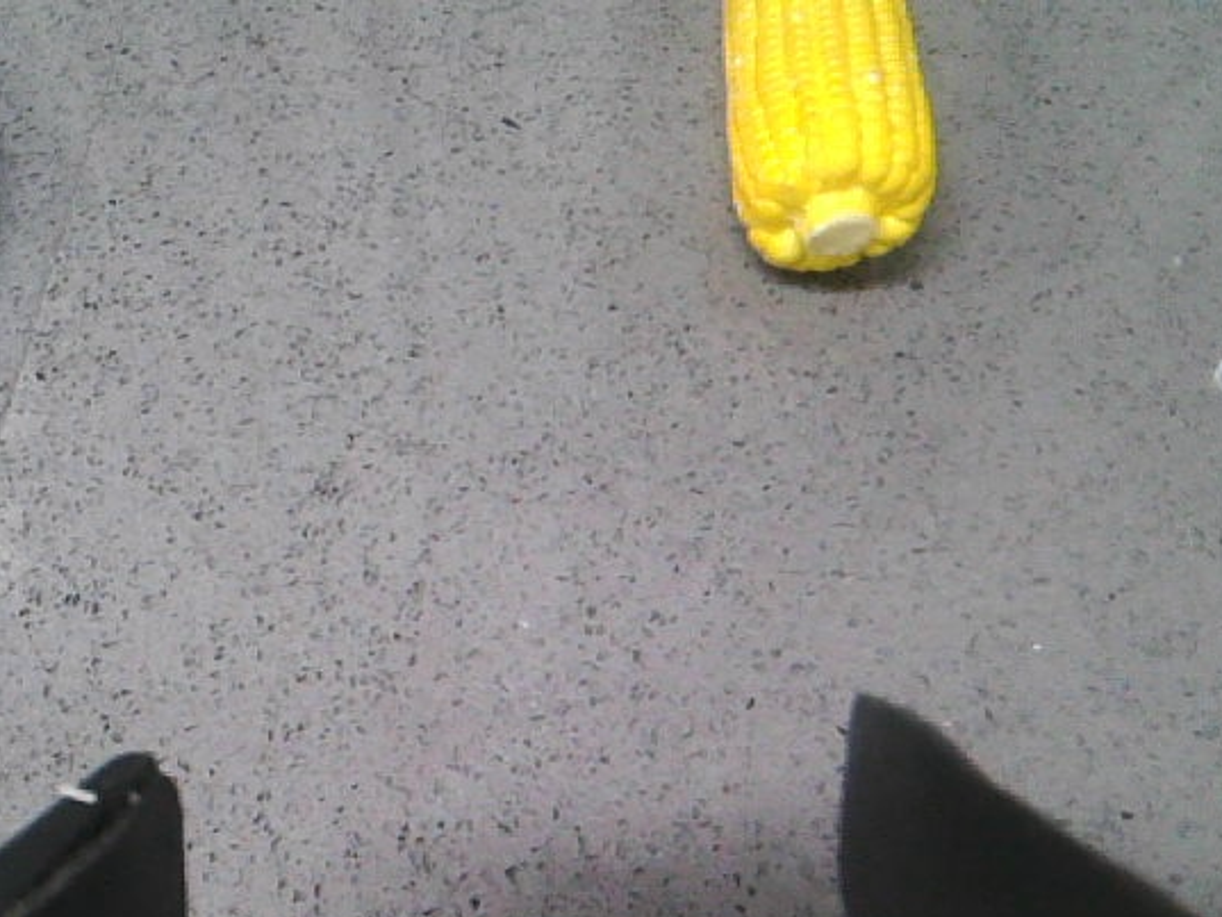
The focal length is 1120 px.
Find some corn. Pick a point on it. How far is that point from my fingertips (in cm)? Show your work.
Where the fingertips would meet: pixel (526, 827), depth: about 11.7 cm
Corn: pixel (831, 126), depth: about 27.5 cm
Ahead = object depth - fingertip depth = 27.5 - 11.7 = 15.8 cm
Right of the fingertips: about 7.8 cm
Down from the fingertips: about -12.8 cm
Straight-line distance = sqrt(ahead^2 + right^2 + down^2) = sqrt(15.8^2 + 7.8^2 + (-12.8)^2) = 21.8 cm
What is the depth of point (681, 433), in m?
0.284
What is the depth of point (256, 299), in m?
0.304
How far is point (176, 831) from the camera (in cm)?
11.3
